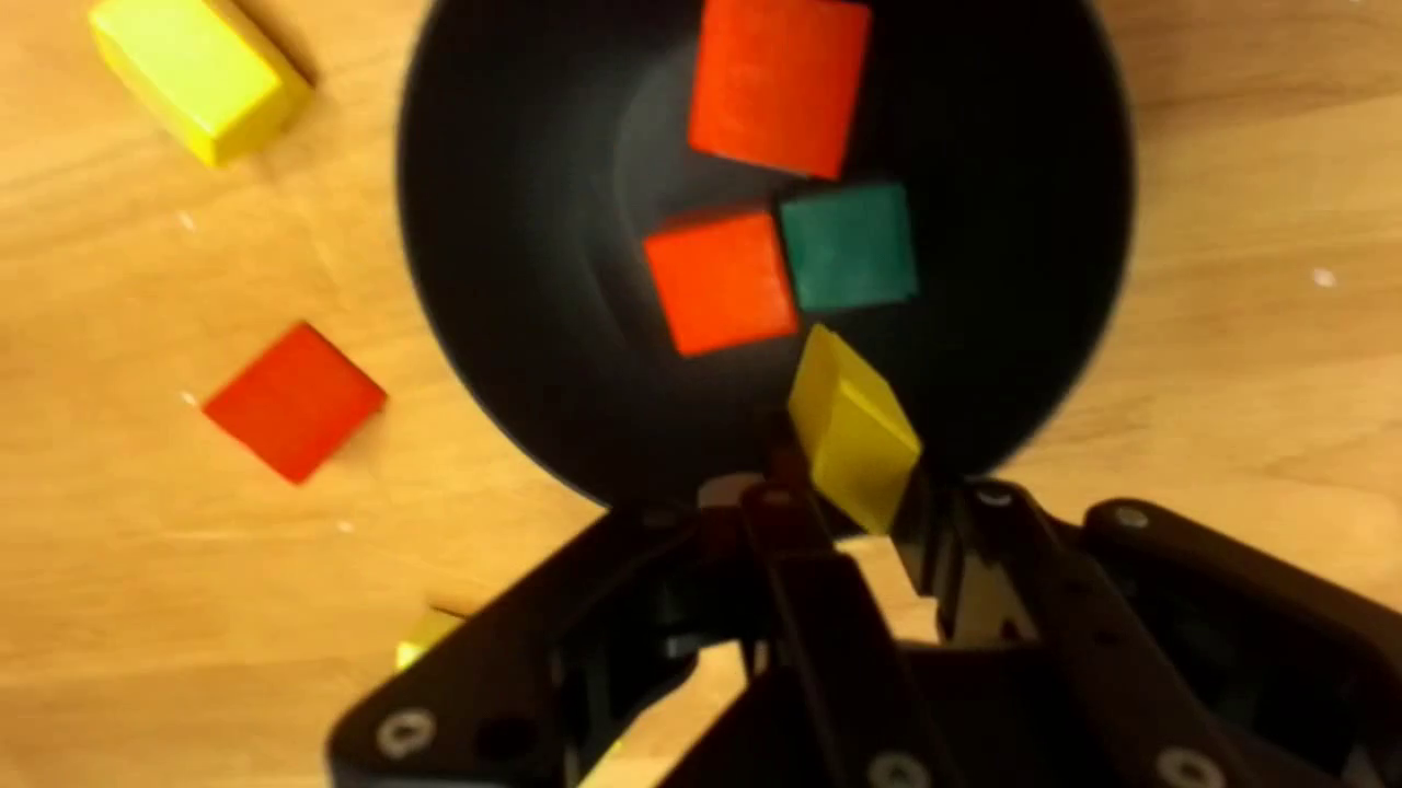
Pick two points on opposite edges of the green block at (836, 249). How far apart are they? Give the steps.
Physical size ≈ 3.5 cm
Edge pixels: (785, 258), (911, 238)
Size in the image = √((911 − 785)² + (258 − 238)²) = 128 px
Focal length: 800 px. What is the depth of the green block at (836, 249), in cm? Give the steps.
Distance from the camera = focal length × physical size ÷ size in the image = 800 × 3.5 ÷ 128 = 21.9 cm
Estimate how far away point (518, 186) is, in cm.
22.9
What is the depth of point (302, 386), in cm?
28.1
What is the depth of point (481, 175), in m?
0.215
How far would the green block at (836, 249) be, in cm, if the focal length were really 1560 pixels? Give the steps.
Distance from the camera = focal length × physical size ÷ size in the image = 1560 × 3.5 ÷ 128 = 42.7 cm
